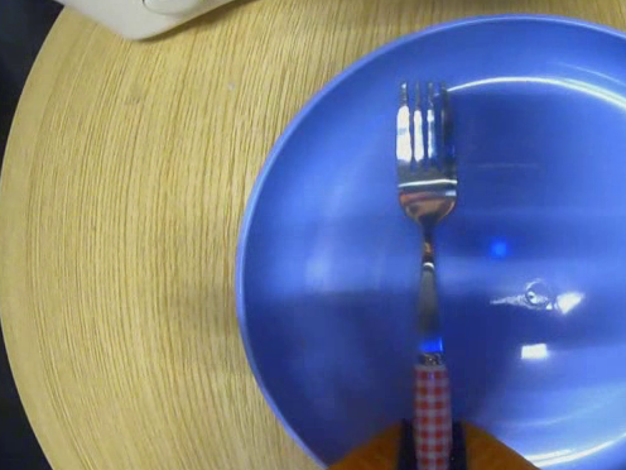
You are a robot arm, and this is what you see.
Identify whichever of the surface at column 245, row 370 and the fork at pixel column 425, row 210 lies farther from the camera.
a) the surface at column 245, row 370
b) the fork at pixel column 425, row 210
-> a
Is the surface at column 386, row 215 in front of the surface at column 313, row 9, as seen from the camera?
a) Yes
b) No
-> a
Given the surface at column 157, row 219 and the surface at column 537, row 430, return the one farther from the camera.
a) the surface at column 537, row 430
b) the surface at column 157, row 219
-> b
